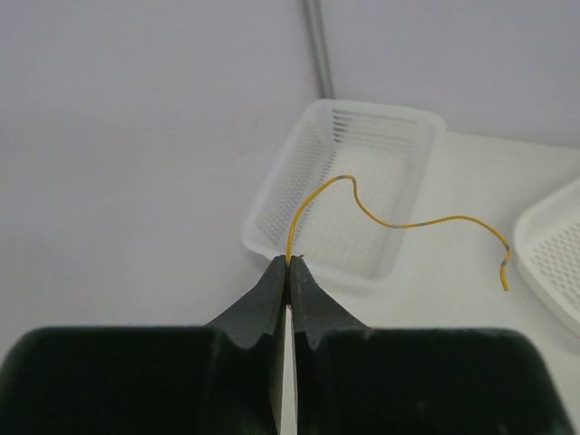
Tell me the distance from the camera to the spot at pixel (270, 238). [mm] About 660 mm.
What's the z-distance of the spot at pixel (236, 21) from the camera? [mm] 484 mm from the camera.
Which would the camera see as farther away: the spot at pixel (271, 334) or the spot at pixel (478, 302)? The more distant is the spot at pixel (478, 302).
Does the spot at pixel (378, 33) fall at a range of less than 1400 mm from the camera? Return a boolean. True
